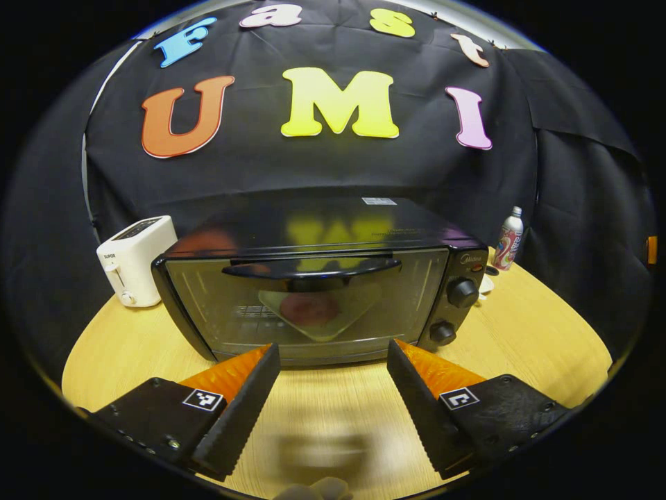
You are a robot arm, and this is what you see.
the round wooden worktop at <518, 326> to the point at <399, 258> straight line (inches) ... 13.5
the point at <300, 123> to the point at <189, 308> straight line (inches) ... 22.6
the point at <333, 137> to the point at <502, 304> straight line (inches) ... 24.8
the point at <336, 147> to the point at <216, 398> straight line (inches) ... 25.1
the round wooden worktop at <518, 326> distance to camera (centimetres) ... 28.1
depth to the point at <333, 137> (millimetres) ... 547
